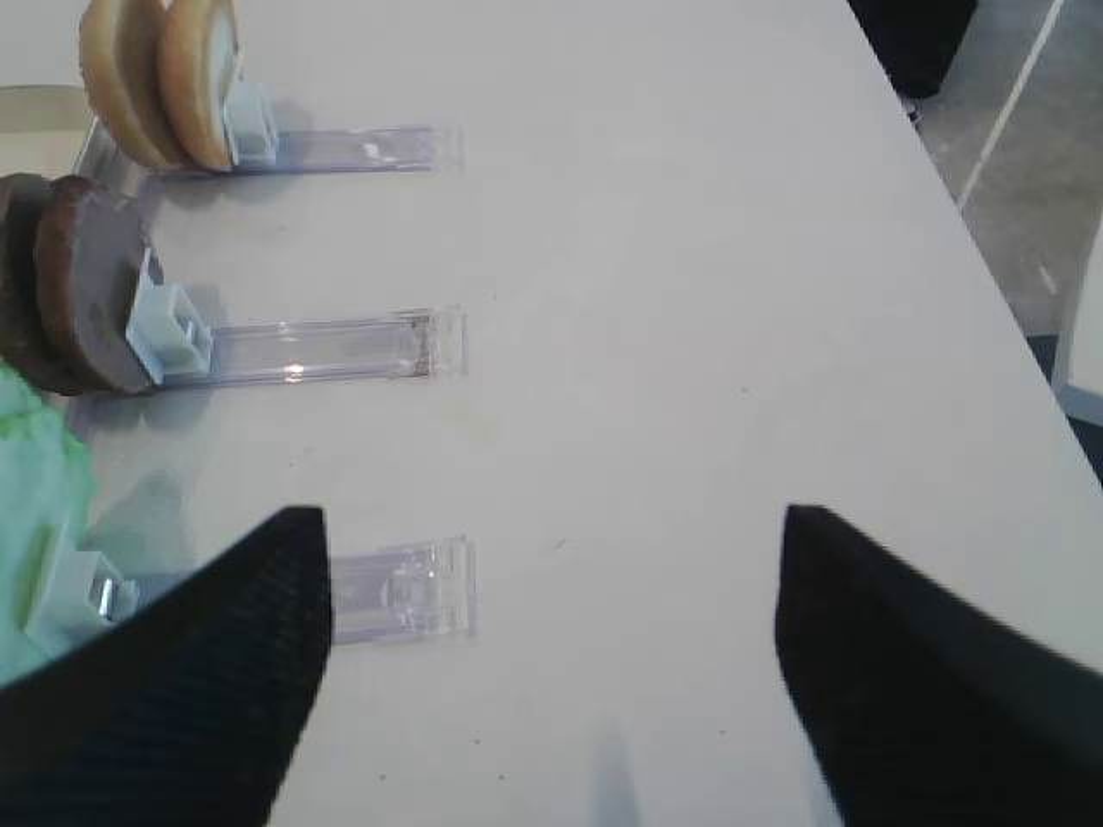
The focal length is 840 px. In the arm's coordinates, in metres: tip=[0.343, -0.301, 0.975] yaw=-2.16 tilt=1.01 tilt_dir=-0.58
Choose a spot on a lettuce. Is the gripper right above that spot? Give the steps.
Lettuce: pixel (35, 500)
Going straight down, the gripper lands at: (554, 818)
Gap right in the picture: about -0.176 m
Gap up in the picture: about 0.087 m
Picture right, in the arm's axes = (cos(yaw), sin(yaw)) = (cos(-2.16), sin(-2.16)) = (-0.556, -0.831)
Picture up, in the arm's axes = (-sin(yaw), cos(yaw)) = (0.831, -0.556)
Move = gap right * picture right + gap up * picture up = -0.176 * (-0.556, -0.831) + 0.087 * (0.831, -0.556) = (0.170, 0.098) m
Goal = tip + move = (0.343, -0.301) + (0.170, 0.098) = (0.513, -0.203) m
Length of the move = sqrt(0.170^2 + 0.098^2) = 0.196 m
Lined up (within 0.02 m)? 0.196 >= 0.02, so no
